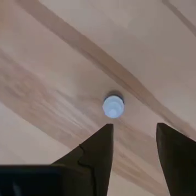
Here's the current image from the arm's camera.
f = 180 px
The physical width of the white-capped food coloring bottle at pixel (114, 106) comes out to 1.9 centimetres.
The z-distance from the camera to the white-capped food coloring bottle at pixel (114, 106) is 14.9 centimetres.
